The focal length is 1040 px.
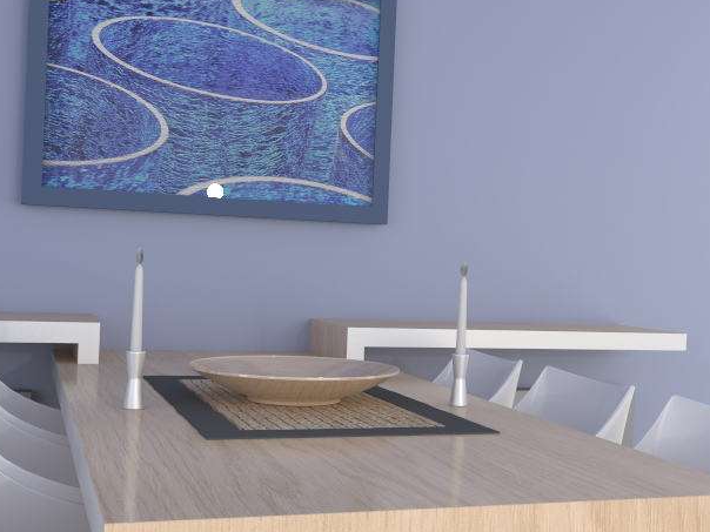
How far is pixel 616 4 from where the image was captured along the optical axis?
4.16 metres

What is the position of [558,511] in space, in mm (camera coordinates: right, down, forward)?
(296, 356, 1496)

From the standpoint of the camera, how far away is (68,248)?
11.6 feet

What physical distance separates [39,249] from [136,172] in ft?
1.34

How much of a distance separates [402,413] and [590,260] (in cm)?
205

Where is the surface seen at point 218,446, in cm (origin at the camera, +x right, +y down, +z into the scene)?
(-24, 32, 185)

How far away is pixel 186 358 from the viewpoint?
338 cm

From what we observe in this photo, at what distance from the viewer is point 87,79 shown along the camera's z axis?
3.49 m

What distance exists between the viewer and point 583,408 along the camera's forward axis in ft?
8.80

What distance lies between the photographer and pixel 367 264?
12.7 feet

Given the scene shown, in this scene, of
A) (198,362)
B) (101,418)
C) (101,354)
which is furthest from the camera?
(101,354)

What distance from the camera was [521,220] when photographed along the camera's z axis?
13.3ft

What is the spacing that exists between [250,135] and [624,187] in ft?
5.11

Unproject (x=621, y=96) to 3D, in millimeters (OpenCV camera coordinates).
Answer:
(1079, -686, 4171)

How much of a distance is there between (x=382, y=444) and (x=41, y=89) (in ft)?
6.76

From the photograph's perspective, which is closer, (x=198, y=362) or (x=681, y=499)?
(x=681, y=499)

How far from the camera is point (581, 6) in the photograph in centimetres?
411

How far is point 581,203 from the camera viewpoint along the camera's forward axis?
13.5 ft

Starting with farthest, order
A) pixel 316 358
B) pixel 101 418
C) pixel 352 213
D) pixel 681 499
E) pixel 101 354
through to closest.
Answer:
pixel 352 213 > pixel 101 354 > pixel 316 358 > pixel 101 418 > pixel 681 499

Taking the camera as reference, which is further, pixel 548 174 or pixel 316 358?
pixel 548 174

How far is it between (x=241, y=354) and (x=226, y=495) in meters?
2.14

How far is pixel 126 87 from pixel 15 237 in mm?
614

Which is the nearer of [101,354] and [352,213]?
[101,354]
